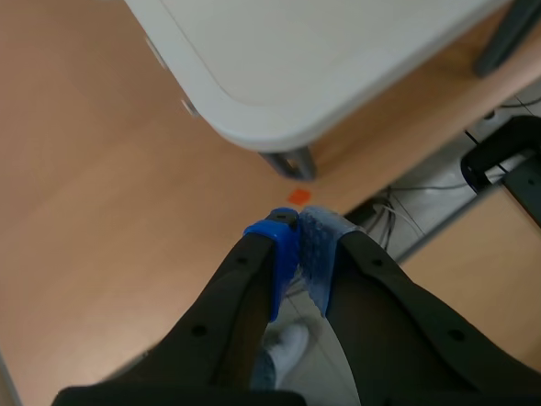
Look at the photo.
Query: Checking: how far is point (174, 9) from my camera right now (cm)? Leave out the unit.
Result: 25.0
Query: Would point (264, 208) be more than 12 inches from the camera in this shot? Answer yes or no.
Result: yes
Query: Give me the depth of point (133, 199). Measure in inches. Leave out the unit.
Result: 19.7
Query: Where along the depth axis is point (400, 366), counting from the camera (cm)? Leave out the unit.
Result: 7.2
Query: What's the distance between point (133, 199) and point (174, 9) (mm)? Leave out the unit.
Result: 307
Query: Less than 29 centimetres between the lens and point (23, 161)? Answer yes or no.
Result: no
